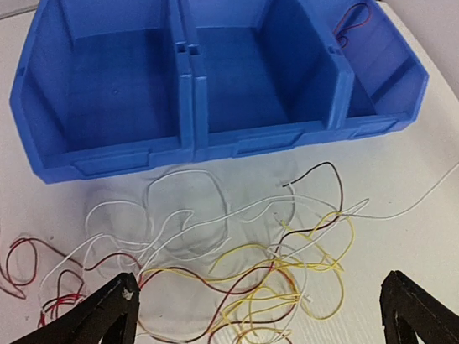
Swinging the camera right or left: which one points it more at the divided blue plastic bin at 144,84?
left

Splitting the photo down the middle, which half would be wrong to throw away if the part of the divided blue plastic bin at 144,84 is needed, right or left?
left

